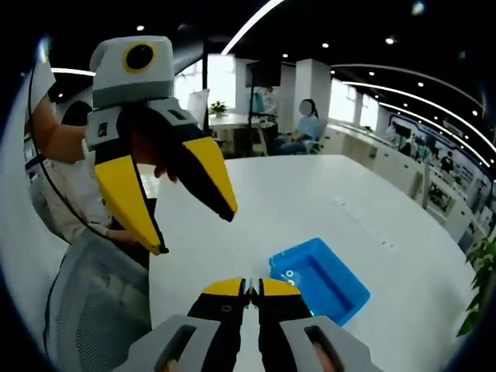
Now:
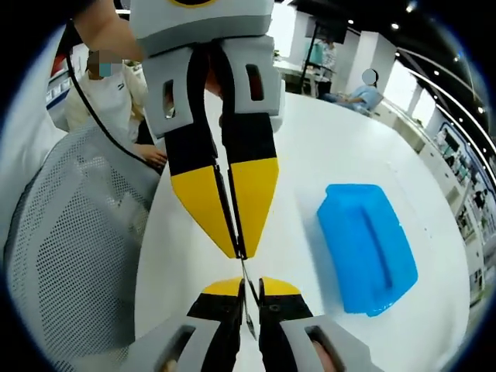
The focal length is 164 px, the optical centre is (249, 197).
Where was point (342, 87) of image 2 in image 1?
[288, 124]
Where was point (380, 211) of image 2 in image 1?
[324, 255]
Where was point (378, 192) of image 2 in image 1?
[318, 243]
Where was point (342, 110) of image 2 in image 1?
[286, 158]
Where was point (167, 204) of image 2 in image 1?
[161, 292]
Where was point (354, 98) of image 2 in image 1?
[300, 135]
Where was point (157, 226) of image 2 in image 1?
[158, 308]
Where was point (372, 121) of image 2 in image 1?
[317, 158]
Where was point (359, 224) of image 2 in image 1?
[308, 271]
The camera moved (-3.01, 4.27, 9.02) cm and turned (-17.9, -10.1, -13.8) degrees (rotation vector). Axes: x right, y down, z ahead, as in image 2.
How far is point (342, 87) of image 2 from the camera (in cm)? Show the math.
In image 1: (288, 124)
Lens distortion: too large to triangulate
Depth by eye ≈ 307.9 cm
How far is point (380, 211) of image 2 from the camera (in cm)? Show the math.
In image 1: (324, 255)
Lens distortion: too large to triangulate
Depth by eye ≈ 20.0 cm
